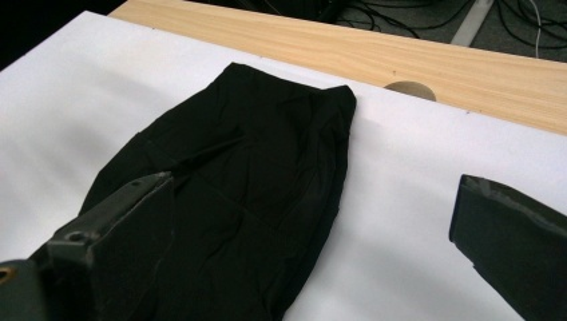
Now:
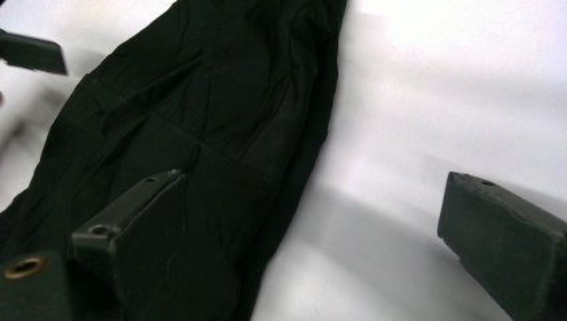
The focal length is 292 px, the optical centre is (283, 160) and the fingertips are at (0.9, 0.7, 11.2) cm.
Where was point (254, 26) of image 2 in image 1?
[284, 116]
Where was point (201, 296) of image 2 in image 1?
out of view
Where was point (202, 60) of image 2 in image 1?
[243, 140]
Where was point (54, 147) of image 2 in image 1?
[101, 191]
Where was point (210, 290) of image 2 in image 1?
out of view
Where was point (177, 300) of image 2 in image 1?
out of view
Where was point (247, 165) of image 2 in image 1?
[282, 232]
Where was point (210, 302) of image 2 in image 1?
out of view
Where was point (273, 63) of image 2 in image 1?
[303, 153]
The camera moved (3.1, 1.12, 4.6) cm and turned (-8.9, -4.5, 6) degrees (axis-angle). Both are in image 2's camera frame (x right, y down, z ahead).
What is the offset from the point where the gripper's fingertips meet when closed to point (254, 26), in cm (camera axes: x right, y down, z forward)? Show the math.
In image 1: (284, 116)
Lens distortion: small
Without the rotation = (284, 116) rotated by (8.9, 4.5, -6) degrees = (300, 67)
Shift in x = 300 - 254 = 46 px
Pixels from centre = 300 - 283 = 17 px
Depth = (focal length * move right - pixels from centre * move ahead) / shift = (292 * 3.1 - 17 * 4.6) / 46 = (905.2 - 78.2) / 46 = 827 / 46 = 18.0 cm
Right of the camera = (x - centre x) * depth / focal length = (254 - 283) * 18.0 / 292 = -1.8 cm
Down from the camera = (y - centre y) * depth / focal length = (26 - 160) * 18.0 / 292 = -8.3 cm
Offset = (right, down, depth) - fingertips = (-1.8, -8.3, 18.0) - (0.9, 0.7, 11.2) = (-2.7, -9.0, 6.8) cm
Between the fingers? no
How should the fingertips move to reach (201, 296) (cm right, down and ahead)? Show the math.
In image 1: out of view, so can't triangulate
Depth: about 10.4 cm
Right of the camera = (x - centre x) * depth / focal length = (201 - 283) * 10.4 / 292 = -2.9 cm
Down from the camera = (y - centre y) * depth / focal length = (296 - 160) * 10.4 / 292 = 4.8 cm
Offset = (right, down, depth) - fingertips = (-2.9, 4.8, 10.4) - (0.9, 0.7, 11.2) = (-3.8, 4.1, -0.8) cm
Between the fingers? no
